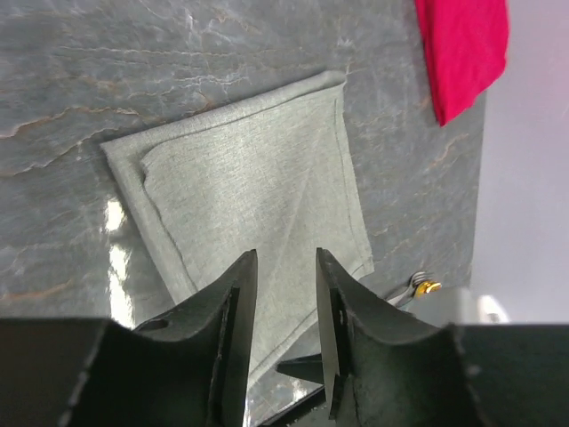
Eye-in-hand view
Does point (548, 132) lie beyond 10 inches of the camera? Yep.
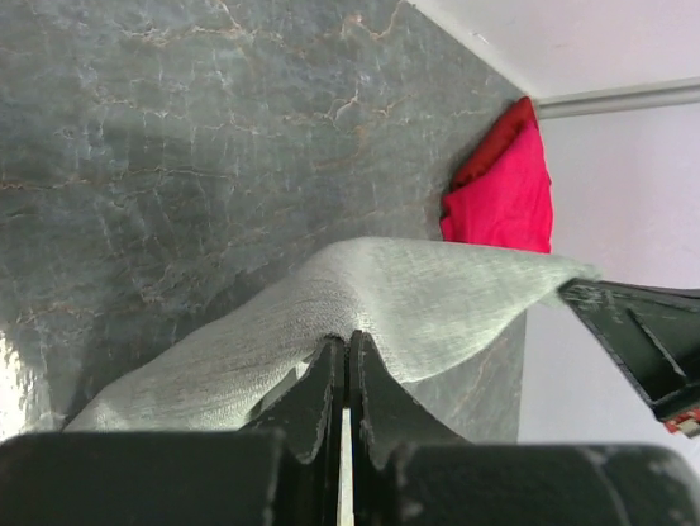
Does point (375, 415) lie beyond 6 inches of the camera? Nope.
